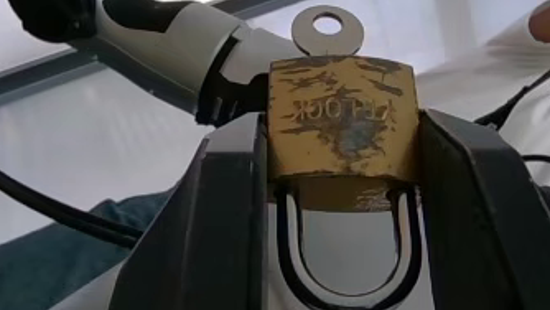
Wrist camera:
breadth of the small boxy gold-coloured brass padlock @ <343, 108> ... 2.4 cm
